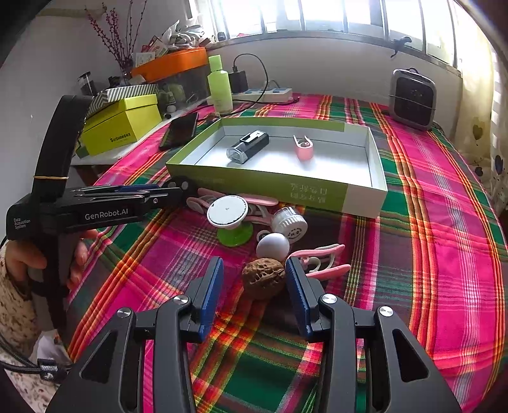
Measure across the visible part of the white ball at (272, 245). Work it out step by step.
Real size ~ 2.4 cm
Endpoints: (258, 243), (289, 249)
Apparent size = sqrt((289 - 258)**2 + (249 - 243)**2) = 32 px
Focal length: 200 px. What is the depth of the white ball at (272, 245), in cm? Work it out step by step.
Distance = focal length * real size / apparent size = 200 * 2.4 / 32 = 15.0 cm
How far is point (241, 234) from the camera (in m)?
0.17
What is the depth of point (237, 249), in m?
0.17
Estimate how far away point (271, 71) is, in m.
0.55
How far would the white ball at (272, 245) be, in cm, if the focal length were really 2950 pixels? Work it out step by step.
Distance = focal length * real size / apparent size = 2950 * 2.4 / 32 = 221.2 cm
